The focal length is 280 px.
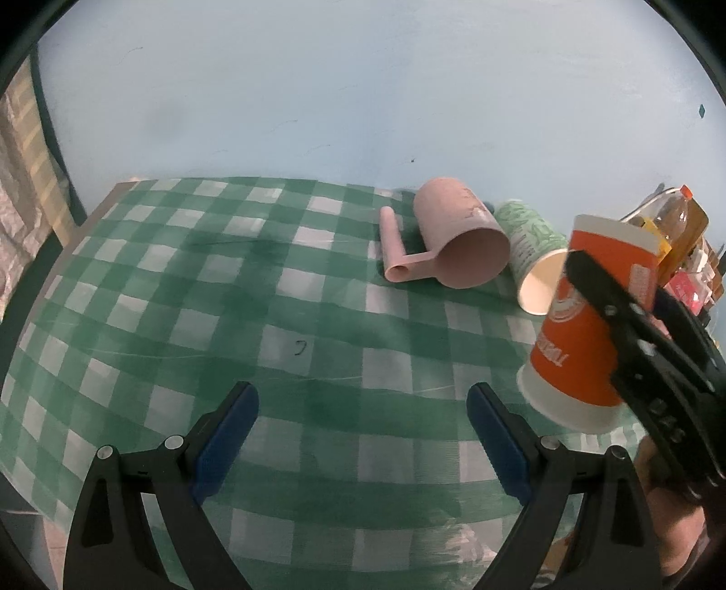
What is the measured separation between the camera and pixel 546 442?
2.51 inches

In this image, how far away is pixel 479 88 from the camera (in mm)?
230

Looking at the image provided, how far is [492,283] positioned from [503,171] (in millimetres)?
170

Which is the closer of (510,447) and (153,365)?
(510,447)

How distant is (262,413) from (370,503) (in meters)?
0.085

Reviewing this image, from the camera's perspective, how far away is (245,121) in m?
0.253

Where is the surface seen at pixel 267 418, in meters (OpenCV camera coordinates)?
(-0.057, 0.074, 0.149)

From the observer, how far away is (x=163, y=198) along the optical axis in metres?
0.251

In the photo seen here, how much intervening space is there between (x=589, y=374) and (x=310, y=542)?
0.556ft

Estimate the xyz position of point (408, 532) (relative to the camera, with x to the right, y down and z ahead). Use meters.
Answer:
(0.027, 0.141, 0.120)

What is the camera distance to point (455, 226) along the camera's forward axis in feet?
0.687

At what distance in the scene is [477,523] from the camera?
12.6cm

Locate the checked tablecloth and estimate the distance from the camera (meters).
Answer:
(226, 294), 0.195 meters

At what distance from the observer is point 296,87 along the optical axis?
0.758 ft

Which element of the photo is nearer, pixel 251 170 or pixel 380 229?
pixel 380 229

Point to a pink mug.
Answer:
[458, 239]

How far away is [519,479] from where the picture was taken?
0.188 feet

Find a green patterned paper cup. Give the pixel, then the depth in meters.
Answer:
[531, 253], 0.225 meters

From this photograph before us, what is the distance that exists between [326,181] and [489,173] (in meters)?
0.215

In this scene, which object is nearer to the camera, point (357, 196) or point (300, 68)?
point (300, 68)
